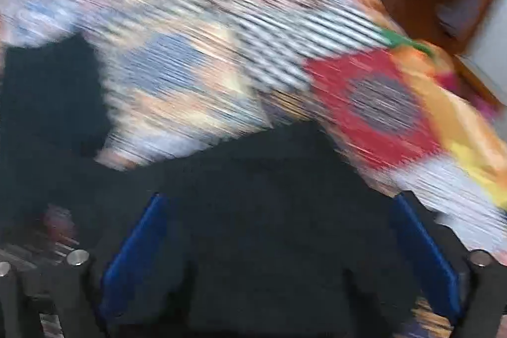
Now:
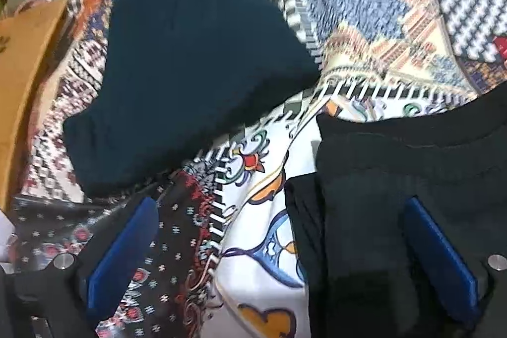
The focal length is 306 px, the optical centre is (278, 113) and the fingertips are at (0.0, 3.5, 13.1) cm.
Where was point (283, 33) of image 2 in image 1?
[98, 102]
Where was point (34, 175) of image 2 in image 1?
out of view
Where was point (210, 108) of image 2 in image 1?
[57, 168]
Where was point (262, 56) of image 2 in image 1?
[83, 124]
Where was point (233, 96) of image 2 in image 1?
[70, 156]
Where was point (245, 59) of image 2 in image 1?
[74, 127]
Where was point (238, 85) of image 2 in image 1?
[70, 148]
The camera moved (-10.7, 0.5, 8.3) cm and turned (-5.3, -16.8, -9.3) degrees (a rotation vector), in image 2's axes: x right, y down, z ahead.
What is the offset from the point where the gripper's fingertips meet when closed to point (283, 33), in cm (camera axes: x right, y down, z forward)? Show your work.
Match in image 1: (98, 102)
Lens distortion: too large to triangulate
Estimated depth ~ 27.3 cm
Right of the camera ~ 0.4 cm
Down from the camera ~ -7.3 cm
From the fingertips = (right, down, depth) - fingertips = (0.4, -7.3, 27.3) - (0.0, 3.5, 13.1) = (0.4, -10.8, 14.2) cm
Between the fingers? no
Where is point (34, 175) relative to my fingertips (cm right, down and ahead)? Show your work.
Match in image 1: out of view, so can't triangulate
Estimated depth ~ 23.2 cm
Right of the camera ~ -24.7 cm
Down from the camera ~ 6.4 cm
From the fingertips = (right, down, depth) - fingertips = (-24.7, 6.4, 23.2) - (0.0, 3.5, 13.1) = (-24.7, 2.9, 10.1) cm
Between the fingers? no
